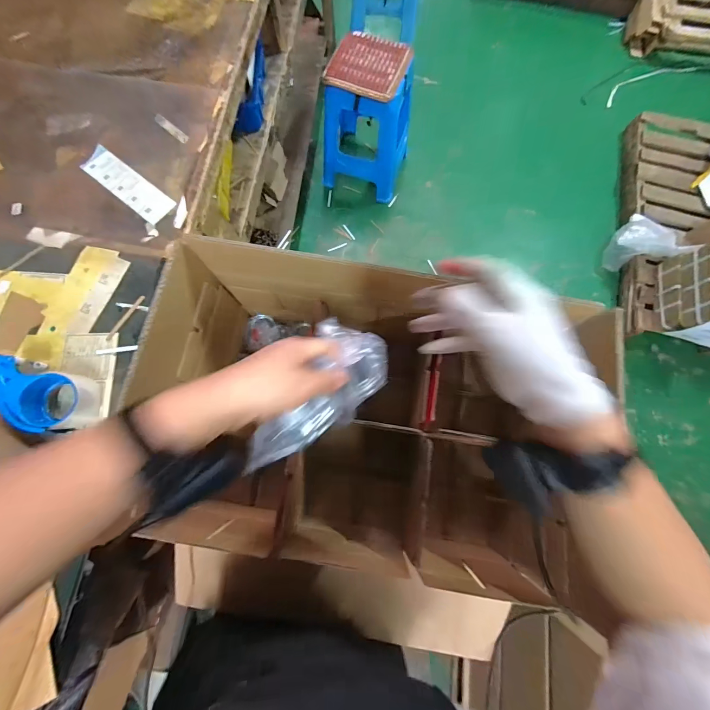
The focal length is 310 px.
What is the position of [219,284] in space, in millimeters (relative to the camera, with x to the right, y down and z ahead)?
(-216, -111, 499)

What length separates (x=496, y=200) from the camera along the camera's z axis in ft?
5.21

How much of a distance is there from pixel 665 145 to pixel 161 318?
7.591 feet

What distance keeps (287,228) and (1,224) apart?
834 mm

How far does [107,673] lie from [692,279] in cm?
204.4

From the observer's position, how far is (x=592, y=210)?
131.2 centimetres

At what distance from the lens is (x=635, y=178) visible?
1.48m

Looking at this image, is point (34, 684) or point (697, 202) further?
point (697, 202)

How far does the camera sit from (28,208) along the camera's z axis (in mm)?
606

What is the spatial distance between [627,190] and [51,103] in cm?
217.1

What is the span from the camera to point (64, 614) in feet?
1.47

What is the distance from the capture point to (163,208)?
60.7 cm

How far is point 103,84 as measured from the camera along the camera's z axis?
2.209 feet

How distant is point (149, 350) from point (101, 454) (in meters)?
0.21

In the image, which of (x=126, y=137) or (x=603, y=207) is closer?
(x=126, y=137)

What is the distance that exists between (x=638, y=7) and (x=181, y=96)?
8.303 ft

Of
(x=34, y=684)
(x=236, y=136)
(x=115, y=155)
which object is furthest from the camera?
(x=236, y=136)

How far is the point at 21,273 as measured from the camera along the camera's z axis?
21.98 inches

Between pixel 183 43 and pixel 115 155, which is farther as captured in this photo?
pixel 183 43

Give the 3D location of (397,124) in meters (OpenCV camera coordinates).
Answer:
(0.169, -0.919, 1.255)

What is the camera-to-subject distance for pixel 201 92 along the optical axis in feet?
2.22

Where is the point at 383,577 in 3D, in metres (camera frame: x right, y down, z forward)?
(0.046, 0.355, 0.497)

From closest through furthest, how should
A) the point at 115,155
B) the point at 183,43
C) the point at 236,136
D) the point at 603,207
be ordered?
the point at 115,155, the point at 183,43, the point at 236,136, the point at 603,207
